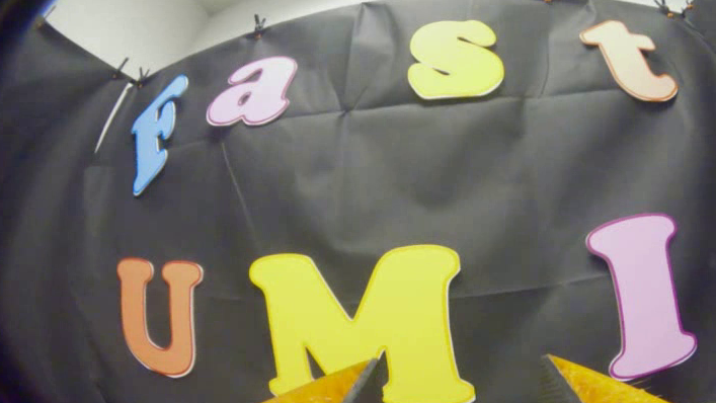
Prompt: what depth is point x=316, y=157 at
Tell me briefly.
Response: About 559 millimeters from the camera.

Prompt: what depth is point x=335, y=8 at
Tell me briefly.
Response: Depth: 712 millimeters.

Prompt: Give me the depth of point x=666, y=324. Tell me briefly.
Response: Depth: 269 millimeters.

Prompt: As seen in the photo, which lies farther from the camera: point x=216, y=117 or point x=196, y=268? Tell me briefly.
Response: Probably point x=216, y=117.

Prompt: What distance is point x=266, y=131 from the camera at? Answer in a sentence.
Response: That's 610 millimeters.

